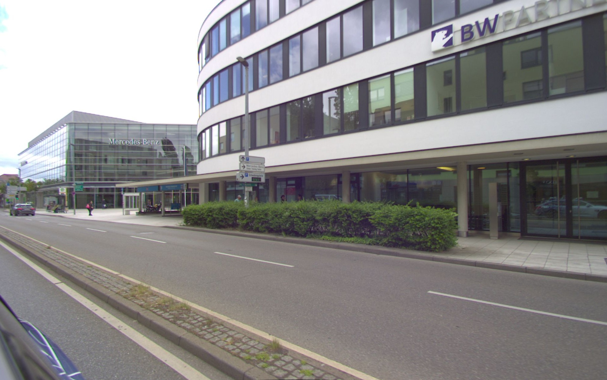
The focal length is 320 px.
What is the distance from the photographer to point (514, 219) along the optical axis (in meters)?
12.2

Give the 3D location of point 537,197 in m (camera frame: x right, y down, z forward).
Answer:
(8.92, 0.32, 11.78)

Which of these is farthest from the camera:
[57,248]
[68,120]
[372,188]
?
[68,120]

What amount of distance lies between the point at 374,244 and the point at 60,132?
75.5 m

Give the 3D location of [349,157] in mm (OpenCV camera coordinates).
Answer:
(2459, -1477, 15204)

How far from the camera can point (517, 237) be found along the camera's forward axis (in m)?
12.1

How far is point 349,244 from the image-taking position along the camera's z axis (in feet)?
35.4

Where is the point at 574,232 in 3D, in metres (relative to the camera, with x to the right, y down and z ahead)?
(9.63, 1.48, 11.01)

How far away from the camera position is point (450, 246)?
357 inches

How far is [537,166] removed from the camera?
38.5ft

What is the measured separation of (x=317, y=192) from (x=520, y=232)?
1490 inches

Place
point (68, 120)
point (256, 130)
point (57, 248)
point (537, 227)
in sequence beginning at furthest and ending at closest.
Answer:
point (68, 120) > point (256, 130) > point (537, 227) > point (57, 248)

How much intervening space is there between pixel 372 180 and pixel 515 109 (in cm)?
790

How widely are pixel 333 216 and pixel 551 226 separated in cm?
798

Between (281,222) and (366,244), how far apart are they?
12.0 ft

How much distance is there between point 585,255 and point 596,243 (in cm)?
270

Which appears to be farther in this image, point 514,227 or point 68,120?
point 68,120

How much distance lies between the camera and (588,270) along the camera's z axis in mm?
7129

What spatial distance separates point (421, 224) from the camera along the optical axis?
29.3ft

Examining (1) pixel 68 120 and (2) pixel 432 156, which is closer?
(2) pixel 432 156

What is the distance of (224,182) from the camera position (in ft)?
65.0

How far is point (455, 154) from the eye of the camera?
10549 millimetres

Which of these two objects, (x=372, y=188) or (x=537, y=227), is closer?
(x=537, y=227)
